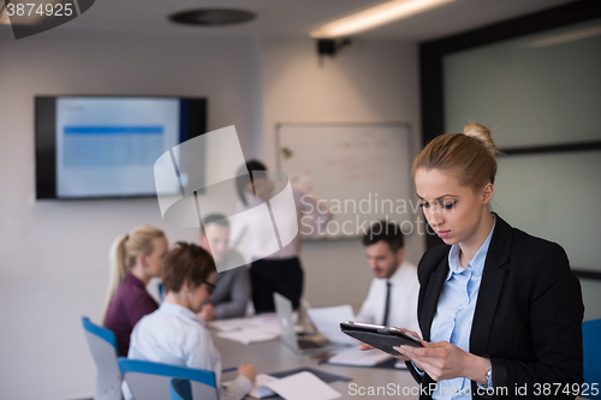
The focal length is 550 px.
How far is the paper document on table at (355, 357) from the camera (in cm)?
228.9
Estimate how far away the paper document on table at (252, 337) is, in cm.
281.4
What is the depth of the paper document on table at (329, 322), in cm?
251.8
